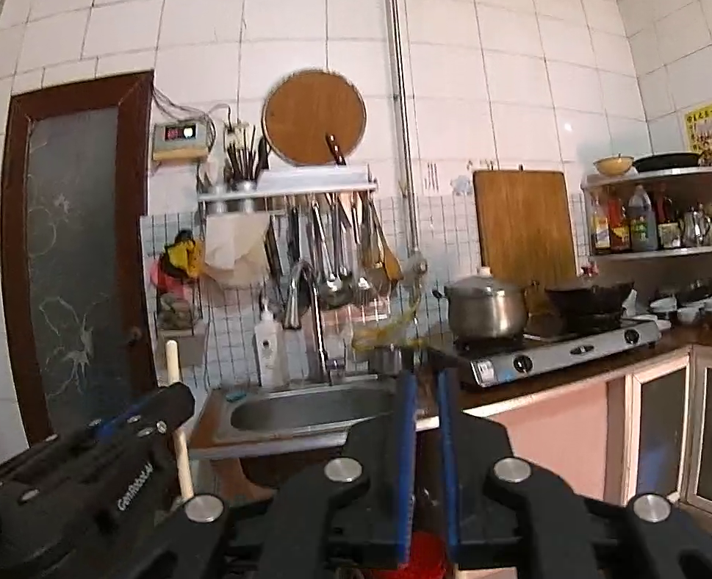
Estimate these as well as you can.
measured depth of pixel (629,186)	163.5 centimeters
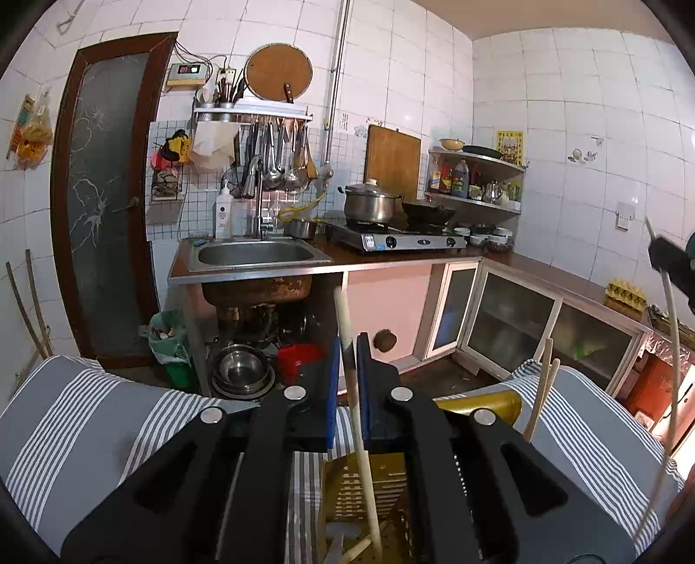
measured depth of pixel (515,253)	173.9 centimeters
